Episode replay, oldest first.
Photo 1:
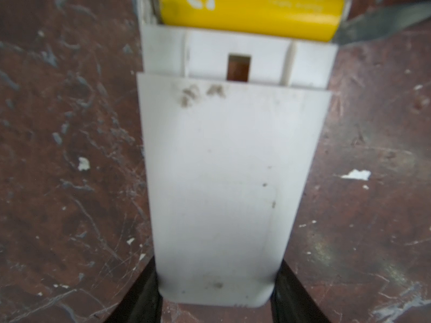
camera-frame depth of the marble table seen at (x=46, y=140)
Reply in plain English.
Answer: Measured from the camera, the marble table seen at (x=46, y=140) is 74 millimetres away.
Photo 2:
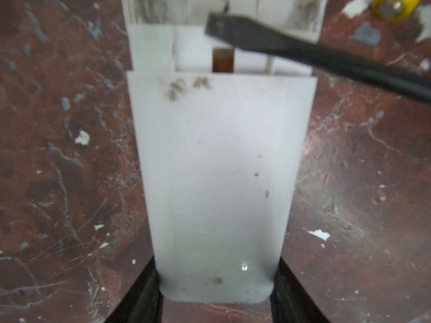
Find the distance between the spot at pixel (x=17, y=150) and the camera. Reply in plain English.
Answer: In camera coordinates, the spot at pixel (x=17, y=150) has a depth of 77 millimetres.
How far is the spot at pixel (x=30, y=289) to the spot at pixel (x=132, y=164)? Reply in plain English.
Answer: The segment joining the spot at pixel (x=30, y=289) and the spot at pixel (x=132, y=164) has a length of 107 millimetres.
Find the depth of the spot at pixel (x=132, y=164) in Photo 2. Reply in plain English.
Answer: The picture puts the spot at pixel (x=132, y=164) in Photo 2 at a depth of 77 millimetres.
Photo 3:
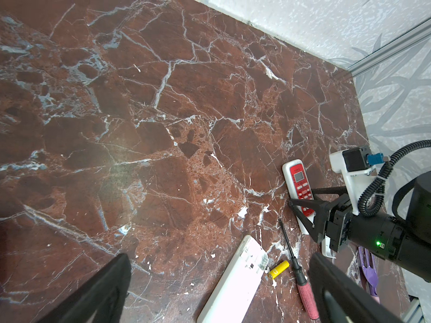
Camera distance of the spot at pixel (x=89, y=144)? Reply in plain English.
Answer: In camera coordinates, the spot at pixel (x=89, y=144) has a depth of 214 millimetres.
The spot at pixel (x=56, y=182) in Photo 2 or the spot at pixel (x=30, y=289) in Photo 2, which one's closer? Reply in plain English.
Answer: Comparing the spot at pixel (x=30, y=289) in Photo 2 with the spot at pixel (x=56, y=182) in Photo 2, the nearer to the camera is the spot at pixel (x=56, y=182) in Photo 2.
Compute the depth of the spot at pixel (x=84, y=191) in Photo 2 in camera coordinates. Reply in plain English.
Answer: Along the camera's viewing axis, the spot at pixel (x=84, y=191) in Photo 2 is 83 millimetres out.
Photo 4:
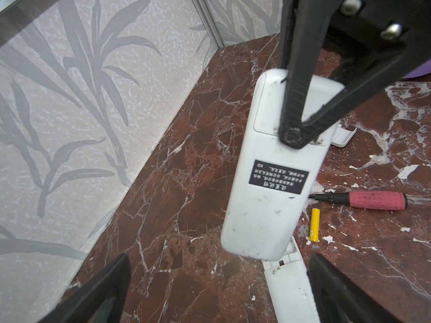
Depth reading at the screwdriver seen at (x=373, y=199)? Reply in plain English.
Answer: The z-distance from the camera to the screwdriver seen at (x=373, y=199) is 221 millimetres.
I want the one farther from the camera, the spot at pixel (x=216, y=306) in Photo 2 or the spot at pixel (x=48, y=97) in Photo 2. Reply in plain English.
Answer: Of the spot at pixel (x=216, y=306) in Photo 2 and the spot at pixel (x=48, y=97) in Photo 2, the camera is farther from the spot at pixel (x=216, y=306) in Photo 2.
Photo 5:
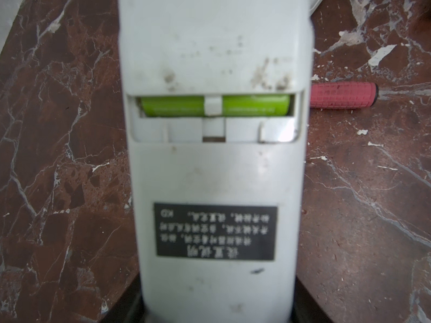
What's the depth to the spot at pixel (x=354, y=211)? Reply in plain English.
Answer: The depth of the spot at pixel (x=354, y=211) is 160 millimetres.
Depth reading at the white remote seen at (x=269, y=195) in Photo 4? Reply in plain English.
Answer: The scene depth at the white remote seen at (x=269, y=195) in Photo 4 is 125 millimetres.
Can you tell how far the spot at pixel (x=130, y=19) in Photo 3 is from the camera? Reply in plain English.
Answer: Along the camera's viewing axis, the spot at pixel (x=130, y=19) in Photo 3 is 268 millimetres out.
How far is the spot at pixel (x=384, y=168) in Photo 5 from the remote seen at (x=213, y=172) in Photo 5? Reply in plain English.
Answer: Taking depth into account, the spot at pixel (x=384, y=168) in Photo 5 and the remote seen at (x=213, y=172) in Photo 5 are 185 millimetres apart.
